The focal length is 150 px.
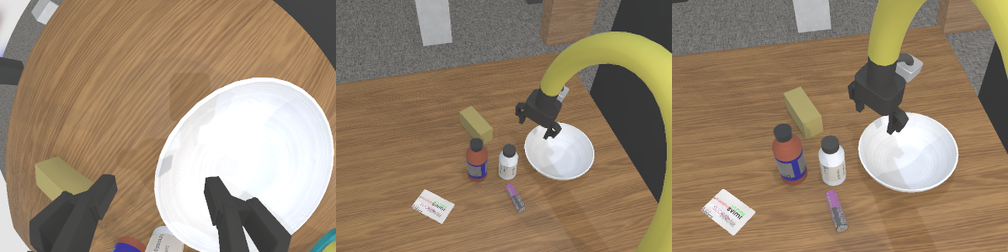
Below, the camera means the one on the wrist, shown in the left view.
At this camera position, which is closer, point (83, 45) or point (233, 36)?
point (233, 36)

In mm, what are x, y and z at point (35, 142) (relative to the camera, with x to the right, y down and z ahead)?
(-256, 33, 206)

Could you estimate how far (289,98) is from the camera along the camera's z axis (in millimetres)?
95

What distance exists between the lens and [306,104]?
88 millimetres

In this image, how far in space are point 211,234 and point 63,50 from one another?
321mm

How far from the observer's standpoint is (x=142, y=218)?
0.561 feet

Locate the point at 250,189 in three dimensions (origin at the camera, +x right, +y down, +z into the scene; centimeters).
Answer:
(9.1, 7.0, 13.6)

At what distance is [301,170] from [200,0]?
22.7cm

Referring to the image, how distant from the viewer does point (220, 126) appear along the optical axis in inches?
5.13

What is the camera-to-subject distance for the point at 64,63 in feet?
0.570

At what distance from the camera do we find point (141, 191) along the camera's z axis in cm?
16.6

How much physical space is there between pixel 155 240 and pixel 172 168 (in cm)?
10.3

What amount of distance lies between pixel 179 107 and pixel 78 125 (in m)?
0.137

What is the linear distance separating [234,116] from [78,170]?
0.215 metres

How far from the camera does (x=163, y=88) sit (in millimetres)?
149

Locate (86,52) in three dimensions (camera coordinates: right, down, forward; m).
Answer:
(-0.112, -0.099, 0.164)

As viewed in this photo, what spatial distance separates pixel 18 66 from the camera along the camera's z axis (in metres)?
1.312

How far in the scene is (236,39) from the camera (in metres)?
0.128

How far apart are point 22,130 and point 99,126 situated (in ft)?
0.810
